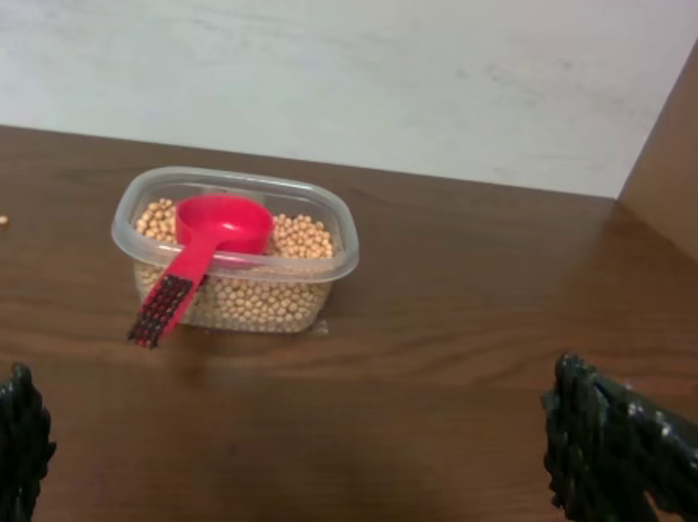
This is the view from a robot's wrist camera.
With 19 inches more along my pointing direction, would I still be short of the red scoop at (223, 223)?
Answer:
No.
Looking down from my wrist, is the red scoop at (223, 223) off to my left?
Answer:
Yes.
